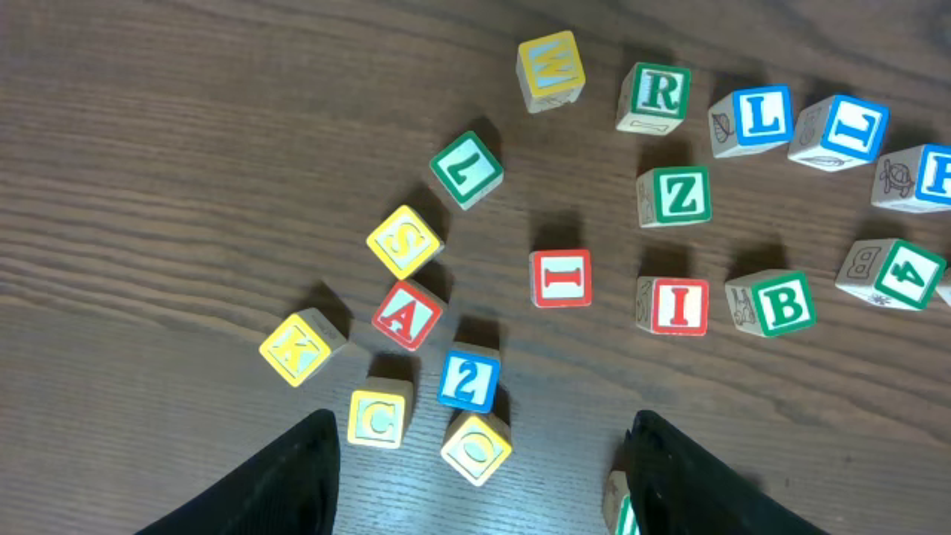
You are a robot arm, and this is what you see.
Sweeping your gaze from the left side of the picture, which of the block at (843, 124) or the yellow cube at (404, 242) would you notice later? the block
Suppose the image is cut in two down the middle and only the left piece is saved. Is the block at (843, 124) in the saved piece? no
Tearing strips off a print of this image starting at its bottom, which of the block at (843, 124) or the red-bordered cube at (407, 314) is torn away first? the red-bordered cube
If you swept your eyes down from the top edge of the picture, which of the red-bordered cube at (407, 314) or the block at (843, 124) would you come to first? the block
